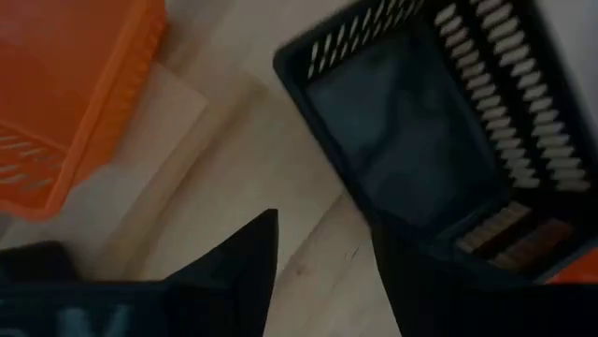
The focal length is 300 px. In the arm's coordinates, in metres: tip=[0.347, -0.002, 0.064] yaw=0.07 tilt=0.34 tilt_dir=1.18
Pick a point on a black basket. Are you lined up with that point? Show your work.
Black basket: pixel (421, 139)
Where the gripper would land: (300, 198)
Gap right in the picture: about 0.076 m
Gap up in the picture: about 0.035 m
Picture right, in the arm's axes = (cos(yaw), sin(yaw)) = (cos(0.07), sin(0.07)) = (0.998, 0.070)
Picture up, in the arm's axes = (-sin(yaw), cos(yaw)) = (-0.070, 0.998)
Move = gap right * picture right + gap up * picture up = 0.076 * (0.998, 0.070) + 0.035 * (-0.070, 0.998) = (0.073, 0.040) m
Goal = tip + move = (0.347, -0.002) + (0.073, 0.040) = (0.420, 0.038) m
Length of the move = sqrt(0.073^2 + 0.040^2) = 0.083 m
Lined up (within 0.02 m)? 0.083 >= 0.02, so no
